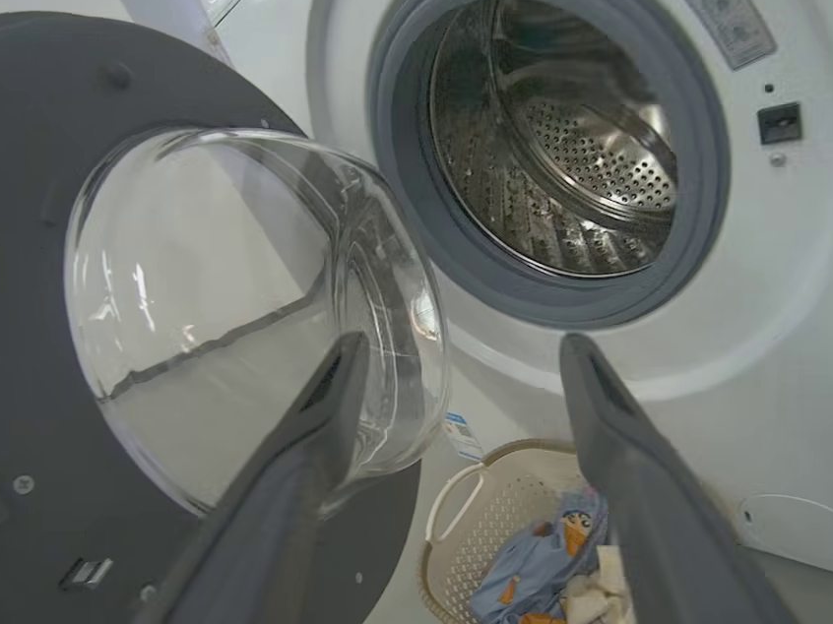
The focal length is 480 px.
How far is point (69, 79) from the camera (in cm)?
22.1
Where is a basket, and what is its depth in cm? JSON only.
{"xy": [526, 472], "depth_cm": 58.6}
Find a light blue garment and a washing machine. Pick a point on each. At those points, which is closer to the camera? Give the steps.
Light blue garment: pixel (535, 561), depth ≈ 45.5 cm
Washing machine: pixel (540, 108), depth ≈ 65.5 cm
Compare the depths: 45.5 < 65.5
Closer to the camera: light blue garment
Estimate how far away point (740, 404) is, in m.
0.378
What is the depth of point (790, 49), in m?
0.245
